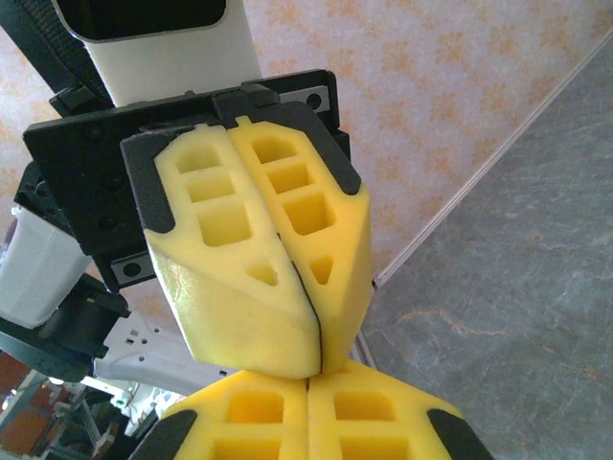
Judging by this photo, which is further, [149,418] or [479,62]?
[149,418]

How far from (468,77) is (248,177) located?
0.679m

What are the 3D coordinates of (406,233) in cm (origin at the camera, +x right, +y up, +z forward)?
(19.0, -1.3, 73.9)

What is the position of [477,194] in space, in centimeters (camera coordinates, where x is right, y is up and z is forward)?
(26.7, 5.2, 59.6)

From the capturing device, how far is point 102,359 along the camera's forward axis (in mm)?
388

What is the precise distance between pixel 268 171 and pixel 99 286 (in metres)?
0.396

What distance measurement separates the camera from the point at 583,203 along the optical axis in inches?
16.98

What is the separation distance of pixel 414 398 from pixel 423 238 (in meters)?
0.613

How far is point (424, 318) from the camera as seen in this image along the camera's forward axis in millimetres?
525

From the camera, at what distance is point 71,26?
0.098 metres

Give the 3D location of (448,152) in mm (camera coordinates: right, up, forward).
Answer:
(256, 137, 692)

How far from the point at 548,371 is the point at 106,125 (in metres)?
0.413

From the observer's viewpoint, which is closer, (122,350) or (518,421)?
(518,421)

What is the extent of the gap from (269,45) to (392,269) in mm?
431

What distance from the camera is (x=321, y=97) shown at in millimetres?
143

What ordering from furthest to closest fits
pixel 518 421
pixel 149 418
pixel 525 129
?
pixel 149 418
pixel 525 129
pixel 518 421

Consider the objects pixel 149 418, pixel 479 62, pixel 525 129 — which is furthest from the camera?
pixel 149 418

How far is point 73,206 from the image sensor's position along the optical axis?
0.114 m

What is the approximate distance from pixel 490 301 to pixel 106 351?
440 mm

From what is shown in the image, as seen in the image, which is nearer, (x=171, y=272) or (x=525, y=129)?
(x=171, y=272)

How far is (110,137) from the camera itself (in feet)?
0.357

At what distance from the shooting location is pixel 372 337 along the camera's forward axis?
1.942 feet

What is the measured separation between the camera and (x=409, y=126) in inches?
26.21
